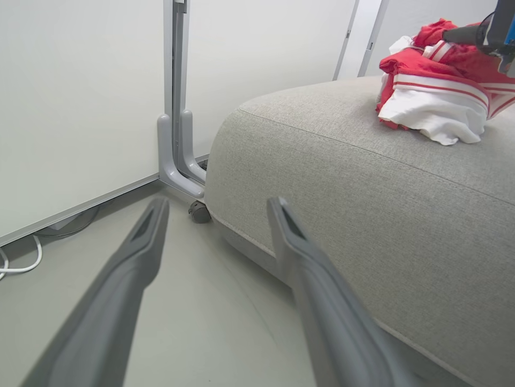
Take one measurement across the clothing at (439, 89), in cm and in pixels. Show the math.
Actual size ≈ 14.7 cm
Edge pixels: (390, 52), (484, 123)
Size in the image = √((484 − 390)² + (123 − 52)²) = 118 px
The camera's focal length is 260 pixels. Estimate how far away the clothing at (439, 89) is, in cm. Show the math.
Depth = focal length × actual size ÷ size in the image = 260 × 14.7 ÷ 118 = 32.4 cm
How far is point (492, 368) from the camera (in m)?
0.278
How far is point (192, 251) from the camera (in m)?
0.606
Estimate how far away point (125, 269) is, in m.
0.071
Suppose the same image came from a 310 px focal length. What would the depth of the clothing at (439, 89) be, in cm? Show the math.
Depth = focal length × actual size ÷ size in the image = 310 × 14.7 ÷ 118 = 38.6 cm
